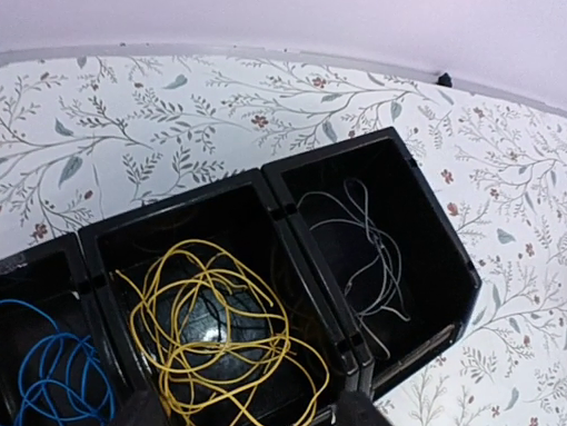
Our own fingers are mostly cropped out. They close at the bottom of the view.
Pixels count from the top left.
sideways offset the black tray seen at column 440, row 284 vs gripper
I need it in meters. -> Right 0.152 m.
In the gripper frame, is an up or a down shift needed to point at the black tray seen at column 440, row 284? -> Down.
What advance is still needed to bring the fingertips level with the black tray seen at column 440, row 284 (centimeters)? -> Approx. 16.1 cm.
